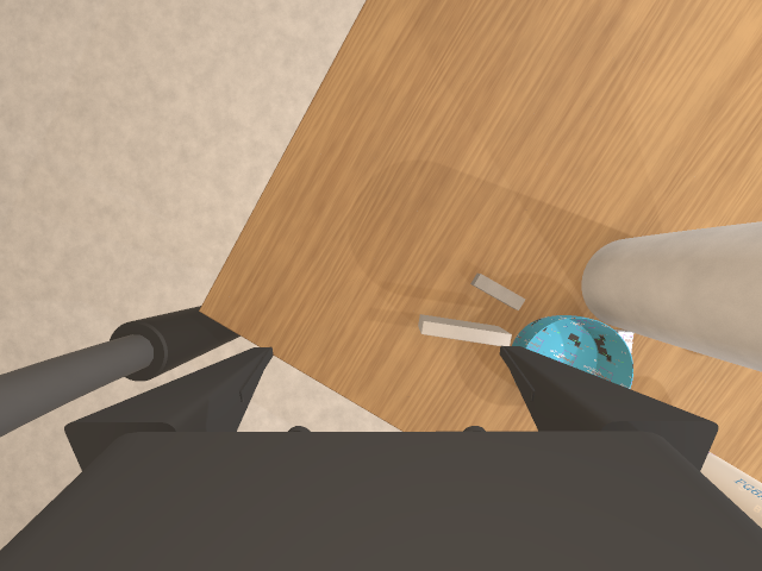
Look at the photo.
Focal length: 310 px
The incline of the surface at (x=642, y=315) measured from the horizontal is 89 deg.
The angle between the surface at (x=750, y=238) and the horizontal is 89 deg.
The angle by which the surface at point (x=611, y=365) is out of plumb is 10 deg.
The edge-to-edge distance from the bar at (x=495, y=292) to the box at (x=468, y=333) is 32mm.
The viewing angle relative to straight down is 5 deg.
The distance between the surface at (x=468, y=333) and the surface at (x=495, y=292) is 74mm.
